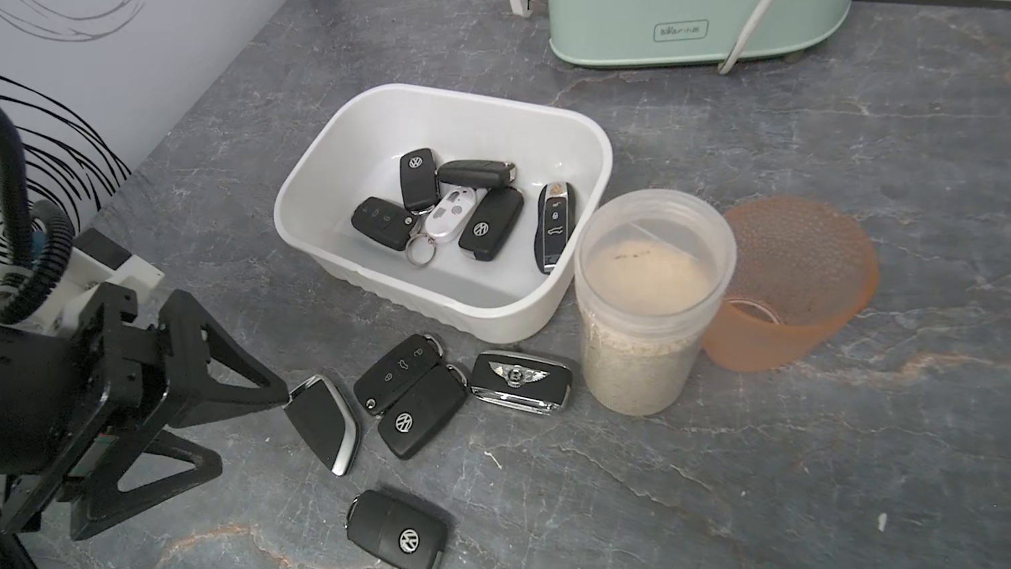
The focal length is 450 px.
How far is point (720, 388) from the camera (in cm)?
28.0
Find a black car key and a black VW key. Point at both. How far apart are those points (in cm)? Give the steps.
Black car key: at (399, 532), depth ≈ 27.9 cm
Black VW key: at (389, 378), depth ≈ 32.7 cm
Difference in the image plane ≈ 8.6 cm
Depth difference = 32.7 - 27.9 = 4.8 cm
Distance = √(difference in the image plane² + depth difference²) = √(8.6² + 4.8²) = 9.8 cm
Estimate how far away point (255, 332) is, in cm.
40.4
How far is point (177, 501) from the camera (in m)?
0.35
